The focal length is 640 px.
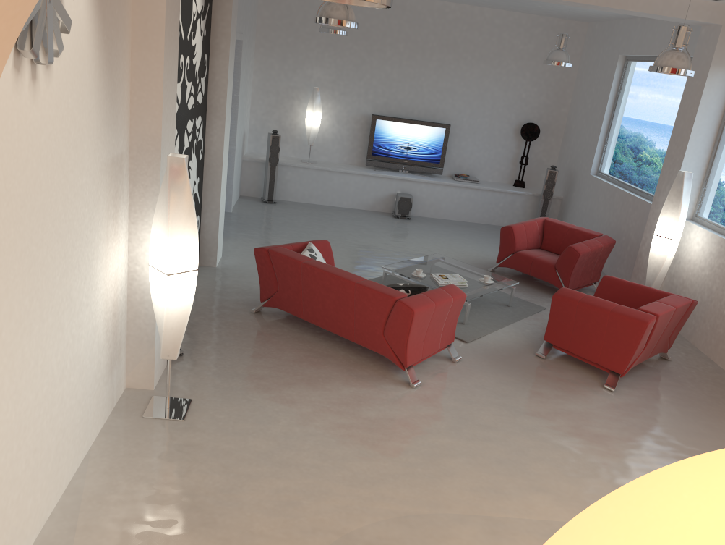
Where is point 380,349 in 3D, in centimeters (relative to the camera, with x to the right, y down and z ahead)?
(15, 65, 538)

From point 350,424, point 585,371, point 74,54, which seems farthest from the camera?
point 585,371

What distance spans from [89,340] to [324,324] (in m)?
2.33

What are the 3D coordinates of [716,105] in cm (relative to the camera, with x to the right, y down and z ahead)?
(389, -184, 703)

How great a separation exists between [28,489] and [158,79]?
2.45m

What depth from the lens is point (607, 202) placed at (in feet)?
30.8

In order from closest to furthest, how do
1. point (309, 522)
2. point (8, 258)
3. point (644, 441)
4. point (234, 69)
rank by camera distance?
point (8, 258), point (309, 522), point (644, 441), point (234, 69)

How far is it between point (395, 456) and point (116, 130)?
2.73 meters

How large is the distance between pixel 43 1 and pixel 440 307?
367cm

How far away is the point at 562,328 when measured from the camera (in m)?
6.06

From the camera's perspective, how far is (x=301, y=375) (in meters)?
5.21

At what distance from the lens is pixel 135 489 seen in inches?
145

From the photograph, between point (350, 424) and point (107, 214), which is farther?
point (350, 424)

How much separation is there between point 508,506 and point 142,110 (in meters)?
3.38

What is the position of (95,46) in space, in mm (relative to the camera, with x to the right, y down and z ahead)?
(-1386, -1172, 3335)

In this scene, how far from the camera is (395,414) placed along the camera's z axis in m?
4.82

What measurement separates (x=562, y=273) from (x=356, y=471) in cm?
460

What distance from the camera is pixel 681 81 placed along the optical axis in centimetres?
800

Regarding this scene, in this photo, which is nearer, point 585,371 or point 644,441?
point 644,441

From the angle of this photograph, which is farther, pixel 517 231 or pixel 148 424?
pixel 517 231

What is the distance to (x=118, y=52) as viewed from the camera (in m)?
3.70

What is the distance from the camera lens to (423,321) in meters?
5.20

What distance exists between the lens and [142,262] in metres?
4.38
